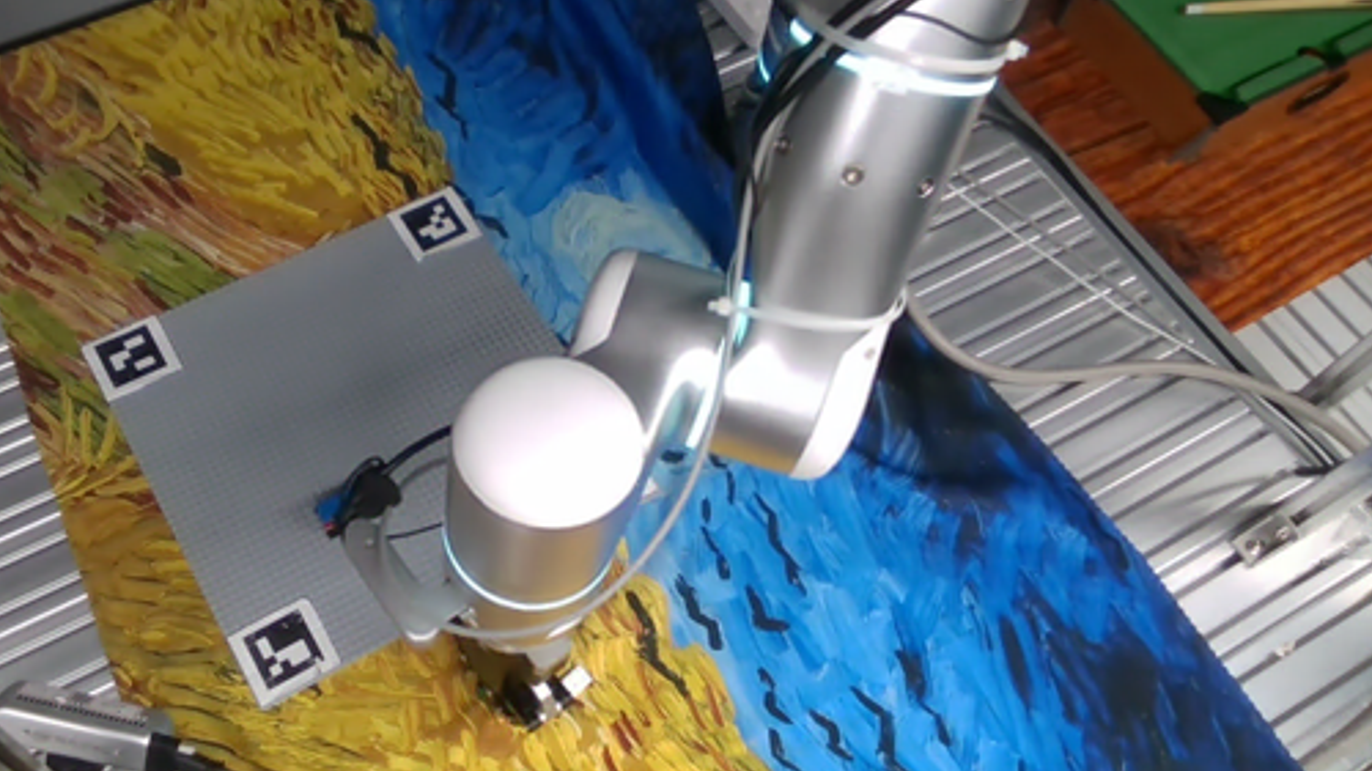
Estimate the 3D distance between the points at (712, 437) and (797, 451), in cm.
4.6
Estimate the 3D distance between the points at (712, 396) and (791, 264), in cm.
8.4
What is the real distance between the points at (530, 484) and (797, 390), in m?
0.177
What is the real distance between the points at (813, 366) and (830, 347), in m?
0.014
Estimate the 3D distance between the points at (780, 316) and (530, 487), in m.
0.175
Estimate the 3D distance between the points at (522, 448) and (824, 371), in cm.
18.6
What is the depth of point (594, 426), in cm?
58.2
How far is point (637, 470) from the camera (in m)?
0.591
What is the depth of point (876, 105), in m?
0.585
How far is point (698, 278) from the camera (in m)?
0.699
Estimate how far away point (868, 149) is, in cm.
59.6
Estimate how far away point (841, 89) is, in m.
0.589
